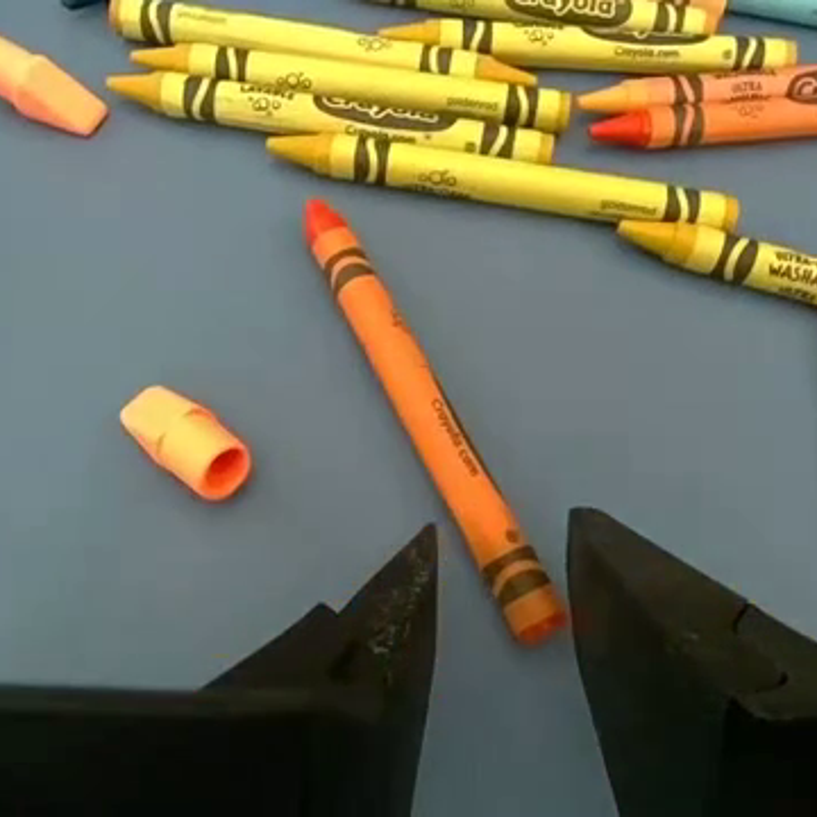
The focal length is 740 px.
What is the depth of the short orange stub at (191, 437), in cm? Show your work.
True size ≈ 1.1 cm
Opposite edges: (163, 468), (214, 413)
Size in pixels = √((214 - 163)² + (468 - 413)²) = 75 px
Depth = focal length × true size / size in pixels = 740 × 1.1 / 75 = 10.9 cm
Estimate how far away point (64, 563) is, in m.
0.110
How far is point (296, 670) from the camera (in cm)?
6.1
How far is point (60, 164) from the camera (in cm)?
14.3
